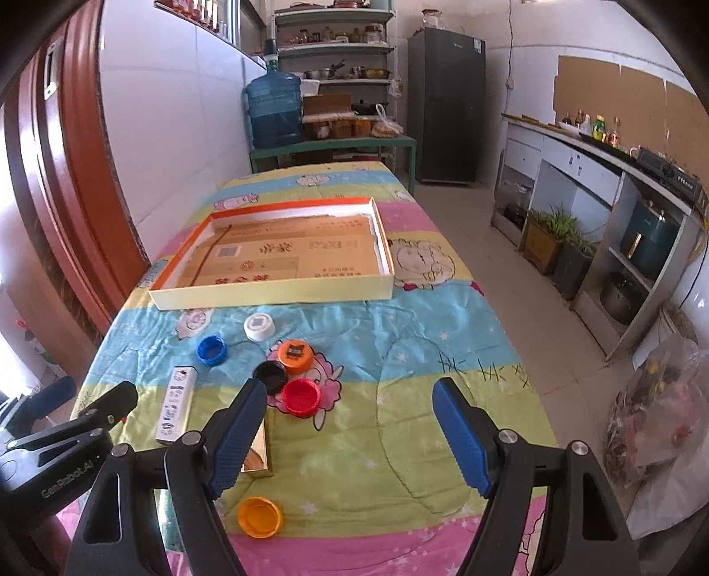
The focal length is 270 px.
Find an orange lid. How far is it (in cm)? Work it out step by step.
Position in the image: (294, 352)
Edges: (283, 365), (309, 345)
Size in the image = √((309 − 283)² + (365 − 345)²) = 33 px
Actual size ≈ 2.9 cm
Depth = focal length × actual size ÷ size in the image = 270 × 2.9 ÷ 33 = 23.7 cm
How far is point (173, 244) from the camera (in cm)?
42.9
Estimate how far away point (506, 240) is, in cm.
144.6
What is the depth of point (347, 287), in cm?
28.0
